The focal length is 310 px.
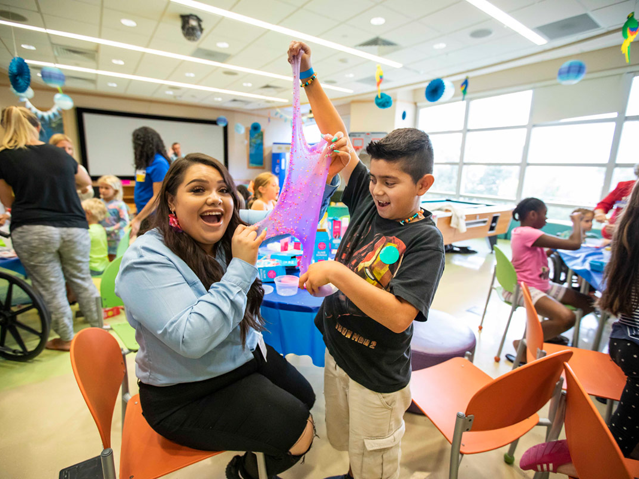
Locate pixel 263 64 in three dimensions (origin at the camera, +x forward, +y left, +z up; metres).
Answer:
(5.72, 1.05, 3.29)

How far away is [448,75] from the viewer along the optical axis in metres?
6.44

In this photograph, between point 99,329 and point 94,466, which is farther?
point 99,329

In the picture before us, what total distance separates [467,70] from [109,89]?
28.5 ft

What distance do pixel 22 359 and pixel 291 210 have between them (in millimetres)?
2502

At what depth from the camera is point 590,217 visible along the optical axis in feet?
9.47

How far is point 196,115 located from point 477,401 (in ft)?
37.3

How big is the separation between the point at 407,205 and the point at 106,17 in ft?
16.5

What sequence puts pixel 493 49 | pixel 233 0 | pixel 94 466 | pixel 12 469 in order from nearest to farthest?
pixel 94 466 → pixel 12 469 → pixel 233 0 → pixel 493 49

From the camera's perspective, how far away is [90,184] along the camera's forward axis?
262 cm

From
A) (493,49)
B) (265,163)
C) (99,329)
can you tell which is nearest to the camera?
(99,329)

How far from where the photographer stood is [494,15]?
3780mm

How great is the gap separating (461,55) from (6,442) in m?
6.85

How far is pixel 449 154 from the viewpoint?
8.08 metres

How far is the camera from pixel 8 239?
121 inches

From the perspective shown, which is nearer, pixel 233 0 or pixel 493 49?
pixel 233 0

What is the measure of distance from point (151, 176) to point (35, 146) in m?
0.76

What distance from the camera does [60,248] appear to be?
85.6 inches

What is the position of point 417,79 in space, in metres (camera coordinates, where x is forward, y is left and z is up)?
(6.62, -2.11, 3.45)

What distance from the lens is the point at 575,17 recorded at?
12.6ft

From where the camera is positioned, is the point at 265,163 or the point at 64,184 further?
the point at 265,163

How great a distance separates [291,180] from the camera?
1007mm

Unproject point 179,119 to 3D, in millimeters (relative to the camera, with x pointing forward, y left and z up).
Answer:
(9876, 4571, 3911)
